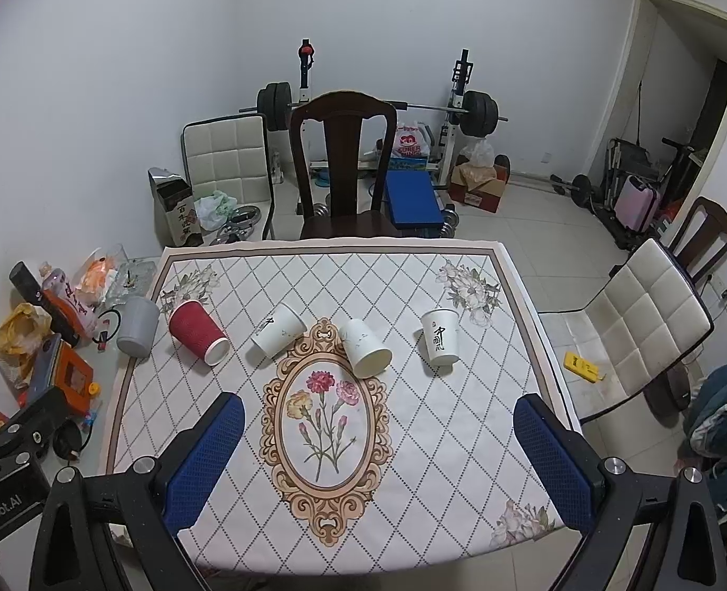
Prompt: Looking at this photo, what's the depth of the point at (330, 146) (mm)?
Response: 1227

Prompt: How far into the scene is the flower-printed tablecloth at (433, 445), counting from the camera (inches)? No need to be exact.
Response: 19

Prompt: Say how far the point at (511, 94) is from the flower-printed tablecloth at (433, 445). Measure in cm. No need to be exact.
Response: 264

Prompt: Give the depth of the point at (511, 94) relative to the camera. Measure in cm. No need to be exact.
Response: 203

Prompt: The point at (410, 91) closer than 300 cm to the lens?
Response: yes

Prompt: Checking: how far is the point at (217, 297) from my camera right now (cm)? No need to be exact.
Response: 68

